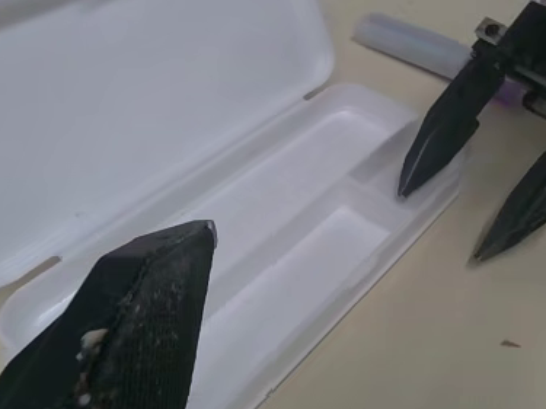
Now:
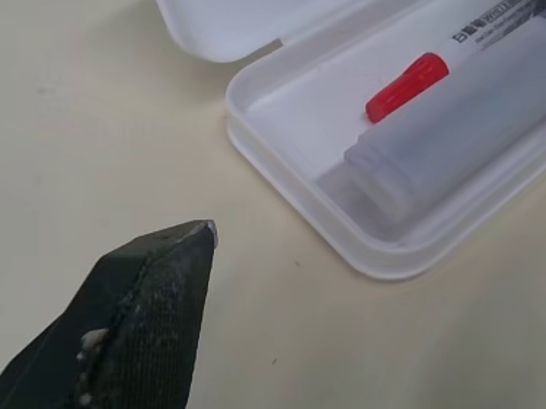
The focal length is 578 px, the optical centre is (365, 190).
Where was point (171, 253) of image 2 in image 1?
on the gripper
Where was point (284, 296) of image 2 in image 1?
out of view
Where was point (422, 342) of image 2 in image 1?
out of view
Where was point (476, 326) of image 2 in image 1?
out of view
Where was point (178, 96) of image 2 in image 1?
hidden
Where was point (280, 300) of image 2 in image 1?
out of view
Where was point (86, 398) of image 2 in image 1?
on the gripper
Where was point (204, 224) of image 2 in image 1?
on the gripper
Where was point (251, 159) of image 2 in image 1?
out of view
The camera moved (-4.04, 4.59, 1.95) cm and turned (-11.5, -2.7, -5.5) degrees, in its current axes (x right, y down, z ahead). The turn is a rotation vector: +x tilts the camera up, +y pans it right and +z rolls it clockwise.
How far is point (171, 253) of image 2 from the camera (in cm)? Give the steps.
In image 1: it moves with the camera, so can't triangulate
Estimated depth: about 8.2 cm
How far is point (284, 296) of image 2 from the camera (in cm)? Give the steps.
In image 1: out of view, so can't triangulate
Estimated depth: about 16.2 cm
